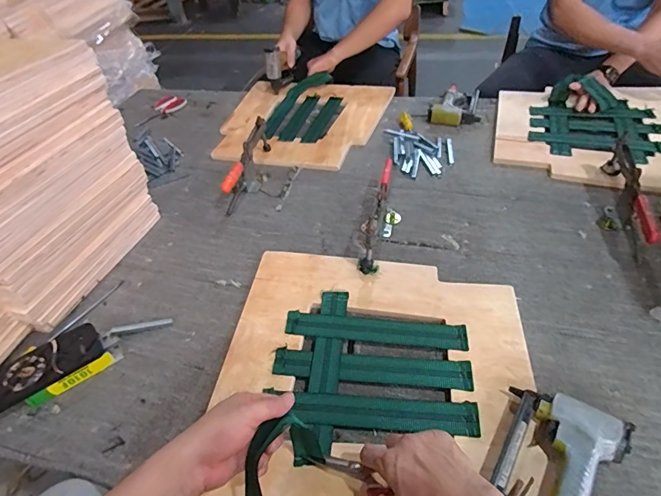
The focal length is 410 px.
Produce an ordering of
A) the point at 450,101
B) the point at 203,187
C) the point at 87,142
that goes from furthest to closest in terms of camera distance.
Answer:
the point at 450,101 > the point at 203,187 > the point at 87,142

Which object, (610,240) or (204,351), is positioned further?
(610,240)

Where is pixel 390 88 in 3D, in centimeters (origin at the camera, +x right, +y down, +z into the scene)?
(19.3, -51.0, 131.7)

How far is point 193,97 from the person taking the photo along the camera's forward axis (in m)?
1.437

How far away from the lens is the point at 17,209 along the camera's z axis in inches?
25.38

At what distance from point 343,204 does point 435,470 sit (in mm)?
625

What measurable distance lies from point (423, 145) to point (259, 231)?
494 mm

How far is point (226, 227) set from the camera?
36.44 inches

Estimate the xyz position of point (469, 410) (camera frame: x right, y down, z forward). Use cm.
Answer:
(19.3, 22.6, 57.0)

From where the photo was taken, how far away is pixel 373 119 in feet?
3.963

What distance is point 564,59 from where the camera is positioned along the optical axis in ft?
4.254

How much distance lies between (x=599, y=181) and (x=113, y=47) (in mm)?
1721

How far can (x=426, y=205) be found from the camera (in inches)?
36.02

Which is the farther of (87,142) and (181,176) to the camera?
(181,176)

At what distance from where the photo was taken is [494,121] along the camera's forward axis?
1125mm

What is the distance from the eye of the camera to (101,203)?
0.790 metres

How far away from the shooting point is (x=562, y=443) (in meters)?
0.505

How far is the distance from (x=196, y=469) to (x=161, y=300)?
430 mm

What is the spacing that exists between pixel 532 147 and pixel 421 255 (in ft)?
1.526

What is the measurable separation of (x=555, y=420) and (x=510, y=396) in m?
0.061

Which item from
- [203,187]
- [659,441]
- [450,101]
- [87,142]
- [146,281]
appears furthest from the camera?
[450,101]

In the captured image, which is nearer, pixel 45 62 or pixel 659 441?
pixel 659 441

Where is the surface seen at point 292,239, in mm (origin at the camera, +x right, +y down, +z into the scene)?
(-82, -18, 881)
